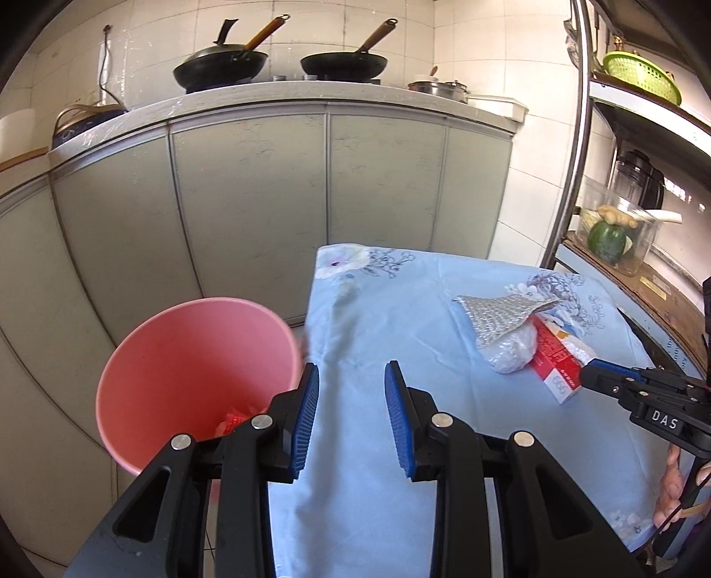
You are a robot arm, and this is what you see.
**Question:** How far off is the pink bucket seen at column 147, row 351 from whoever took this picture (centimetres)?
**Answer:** Depth: 25.8 cm.

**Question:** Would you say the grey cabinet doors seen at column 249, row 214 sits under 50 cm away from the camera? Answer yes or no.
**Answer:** No

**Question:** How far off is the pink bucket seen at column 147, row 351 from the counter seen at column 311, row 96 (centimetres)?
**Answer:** Close to 62.8 cm.

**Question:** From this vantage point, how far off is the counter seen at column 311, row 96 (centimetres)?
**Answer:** I'd estimate 51.7 cm.

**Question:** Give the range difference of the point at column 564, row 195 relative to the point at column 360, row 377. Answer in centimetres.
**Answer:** 19.2 cm, approximately.

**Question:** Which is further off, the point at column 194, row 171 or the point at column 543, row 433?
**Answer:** Probably the point at column 194, row 171.

